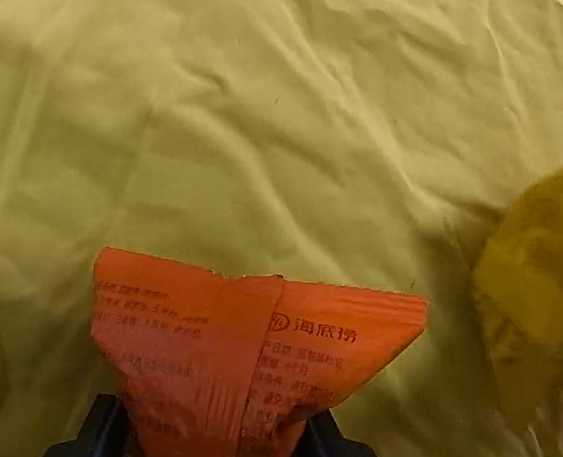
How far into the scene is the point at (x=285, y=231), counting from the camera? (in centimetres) 11.6 cm
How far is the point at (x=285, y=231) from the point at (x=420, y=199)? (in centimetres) 4.1 cm
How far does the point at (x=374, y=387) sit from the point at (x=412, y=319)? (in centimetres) 3.6 cm
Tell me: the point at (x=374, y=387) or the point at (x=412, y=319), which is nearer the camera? the point at (x=412, y=319)
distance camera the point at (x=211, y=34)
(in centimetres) 10.9 cm
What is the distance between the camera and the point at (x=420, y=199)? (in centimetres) 12.3 cm
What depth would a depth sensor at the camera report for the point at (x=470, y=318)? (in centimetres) 12.7 cm
